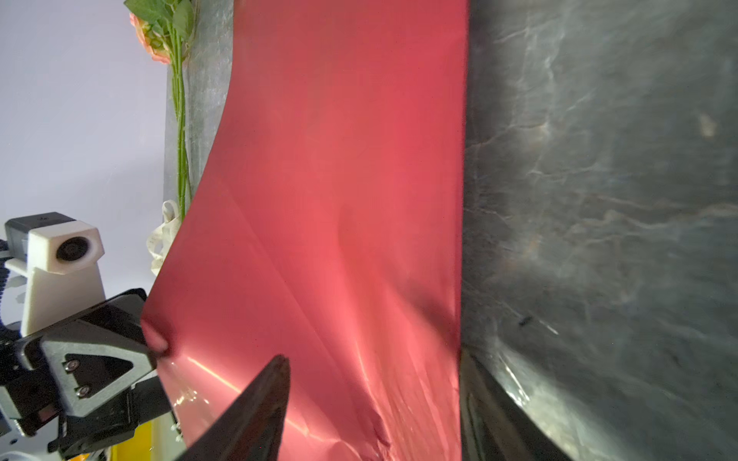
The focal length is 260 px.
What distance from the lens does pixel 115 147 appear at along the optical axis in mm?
540

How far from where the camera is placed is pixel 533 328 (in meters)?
0.098

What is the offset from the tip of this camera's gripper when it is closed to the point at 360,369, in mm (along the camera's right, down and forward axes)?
(-6, 30, 55)

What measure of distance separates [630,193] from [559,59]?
0.161 ft

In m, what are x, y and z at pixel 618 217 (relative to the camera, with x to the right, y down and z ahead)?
(0.078, -0.001, 0.082)

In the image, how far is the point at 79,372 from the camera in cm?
19.2

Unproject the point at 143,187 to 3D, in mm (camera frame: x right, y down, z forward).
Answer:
(-520, -74, 587)

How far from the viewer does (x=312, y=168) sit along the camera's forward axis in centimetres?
15.4

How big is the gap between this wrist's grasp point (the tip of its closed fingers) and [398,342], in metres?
0.041

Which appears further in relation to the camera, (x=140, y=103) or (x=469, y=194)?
(x=140, y=103)

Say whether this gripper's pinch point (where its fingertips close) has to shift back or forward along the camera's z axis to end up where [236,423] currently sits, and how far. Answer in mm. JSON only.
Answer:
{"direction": "back", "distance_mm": 32}

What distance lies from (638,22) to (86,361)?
13.89 inches

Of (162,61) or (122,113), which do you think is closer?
(162,61)

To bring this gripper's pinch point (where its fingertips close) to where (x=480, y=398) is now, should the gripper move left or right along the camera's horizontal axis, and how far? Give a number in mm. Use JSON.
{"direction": "right", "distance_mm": 32}

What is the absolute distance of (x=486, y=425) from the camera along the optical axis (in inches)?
2.85

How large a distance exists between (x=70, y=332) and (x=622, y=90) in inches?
13.15

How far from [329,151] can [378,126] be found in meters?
0.035

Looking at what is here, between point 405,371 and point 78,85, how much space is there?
74.0cm

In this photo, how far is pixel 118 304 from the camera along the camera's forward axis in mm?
222

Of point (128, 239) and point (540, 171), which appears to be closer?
point (540, 171)

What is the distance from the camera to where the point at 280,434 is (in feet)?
0.283

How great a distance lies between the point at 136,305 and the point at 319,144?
0.222 m

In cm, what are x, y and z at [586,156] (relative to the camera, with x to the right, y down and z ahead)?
(7.2, -2.1, 8.7)

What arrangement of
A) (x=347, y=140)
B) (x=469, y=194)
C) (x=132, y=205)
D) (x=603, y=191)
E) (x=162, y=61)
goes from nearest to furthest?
1. (x=603, y=191)
2. (x=469, y=194)
3. (x=347, y=140)
4. (x=162, y=61)
5. (x=132, y=205)

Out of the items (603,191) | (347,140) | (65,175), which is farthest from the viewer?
(65,175)

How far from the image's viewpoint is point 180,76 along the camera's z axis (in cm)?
42.0

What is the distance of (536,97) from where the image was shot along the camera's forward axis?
0.096 meters
